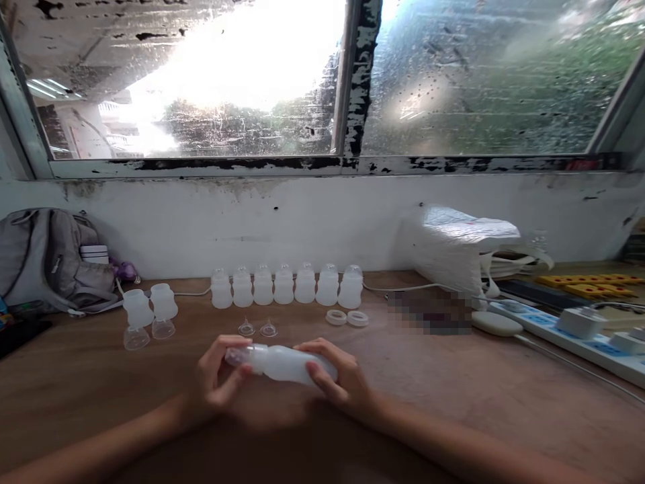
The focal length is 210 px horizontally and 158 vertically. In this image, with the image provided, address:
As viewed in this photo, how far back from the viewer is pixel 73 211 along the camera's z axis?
0.429m

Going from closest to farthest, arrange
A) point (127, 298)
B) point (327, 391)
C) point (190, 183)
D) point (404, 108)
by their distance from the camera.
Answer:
1. point (327, 391)
2. point (127, 298)
3. point (190, 183)
4. point (404, 108)

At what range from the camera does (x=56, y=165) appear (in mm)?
410

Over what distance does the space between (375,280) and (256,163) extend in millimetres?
602

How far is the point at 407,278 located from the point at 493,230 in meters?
0.309

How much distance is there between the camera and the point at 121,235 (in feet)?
1.664

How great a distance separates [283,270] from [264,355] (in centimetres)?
27.7

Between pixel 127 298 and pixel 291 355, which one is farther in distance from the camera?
pixel 127 298

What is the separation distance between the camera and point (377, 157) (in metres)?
0.790

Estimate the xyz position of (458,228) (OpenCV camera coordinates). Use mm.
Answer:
(295, -40, 624)

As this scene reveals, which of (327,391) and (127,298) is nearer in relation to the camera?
(327,391)

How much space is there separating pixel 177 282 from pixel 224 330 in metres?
0.324

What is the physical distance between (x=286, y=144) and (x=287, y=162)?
0.067 metres

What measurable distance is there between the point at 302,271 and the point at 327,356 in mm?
273

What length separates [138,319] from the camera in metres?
0.357

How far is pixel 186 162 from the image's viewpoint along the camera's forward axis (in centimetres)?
53.3

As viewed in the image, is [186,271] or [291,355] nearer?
[291,355]

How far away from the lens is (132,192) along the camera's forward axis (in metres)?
0.476

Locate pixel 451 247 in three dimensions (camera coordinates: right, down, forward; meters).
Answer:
(0.274, 0.017, 0.605)

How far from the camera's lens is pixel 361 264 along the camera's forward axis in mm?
818

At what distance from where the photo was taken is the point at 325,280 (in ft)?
1.804

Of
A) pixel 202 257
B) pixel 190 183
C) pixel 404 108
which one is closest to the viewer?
pixel 190 183

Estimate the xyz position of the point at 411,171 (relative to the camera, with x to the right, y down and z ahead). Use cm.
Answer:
(27.4, -30.8, 84.1)
